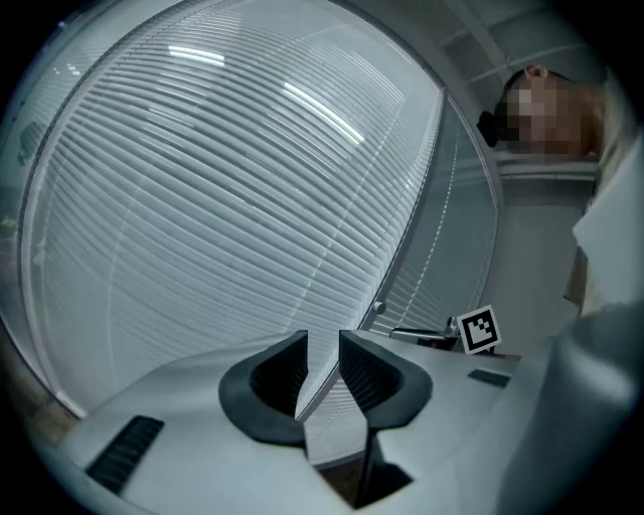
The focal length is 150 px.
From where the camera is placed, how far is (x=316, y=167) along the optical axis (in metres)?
0.277

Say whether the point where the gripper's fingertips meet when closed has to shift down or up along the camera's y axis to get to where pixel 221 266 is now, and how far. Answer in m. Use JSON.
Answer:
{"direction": "up", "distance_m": 0.039}

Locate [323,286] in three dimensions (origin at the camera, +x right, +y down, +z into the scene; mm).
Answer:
(0, 61, 317)

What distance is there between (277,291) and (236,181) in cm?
21.3

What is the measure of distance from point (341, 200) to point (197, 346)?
0.425 metres

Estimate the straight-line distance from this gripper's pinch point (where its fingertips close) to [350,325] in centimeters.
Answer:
27.4

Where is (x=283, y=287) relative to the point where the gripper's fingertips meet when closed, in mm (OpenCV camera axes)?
(-86, 4, 175)

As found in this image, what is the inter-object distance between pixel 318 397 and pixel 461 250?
2.641 feet

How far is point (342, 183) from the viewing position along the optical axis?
0.992ft

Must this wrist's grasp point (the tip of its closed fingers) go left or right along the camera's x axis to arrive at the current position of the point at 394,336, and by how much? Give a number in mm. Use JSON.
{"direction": "right", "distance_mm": 131}

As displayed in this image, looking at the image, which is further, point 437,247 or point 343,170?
point 437,247

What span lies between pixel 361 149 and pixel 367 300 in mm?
362

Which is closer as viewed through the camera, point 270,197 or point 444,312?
point 270,197

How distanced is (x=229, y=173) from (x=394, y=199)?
0.375 meters

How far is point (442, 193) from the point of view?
44.8cm

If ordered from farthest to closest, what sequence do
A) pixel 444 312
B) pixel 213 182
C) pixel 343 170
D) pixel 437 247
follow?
pixel 444 312, pixel 437 247, pixel 343 170, pixel 213 182

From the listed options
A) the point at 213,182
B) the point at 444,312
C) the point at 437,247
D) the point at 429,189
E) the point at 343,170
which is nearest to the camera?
the point at 213,182

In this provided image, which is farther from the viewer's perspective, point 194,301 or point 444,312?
point 444,312

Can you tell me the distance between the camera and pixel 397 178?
0.358m

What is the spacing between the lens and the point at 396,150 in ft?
1.138

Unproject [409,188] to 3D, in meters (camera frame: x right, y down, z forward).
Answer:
(0.240, -0.194, 0.372)

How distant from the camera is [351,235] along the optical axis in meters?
0.327

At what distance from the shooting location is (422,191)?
365 mm

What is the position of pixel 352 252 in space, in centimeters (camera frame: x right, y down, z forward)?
(6.5, -1.0, 33.3)

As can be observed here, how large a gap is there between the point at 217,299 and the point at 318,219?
0.244 m

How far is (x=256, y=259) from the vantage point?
259 mm

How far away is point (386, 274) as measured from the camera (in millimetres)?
350
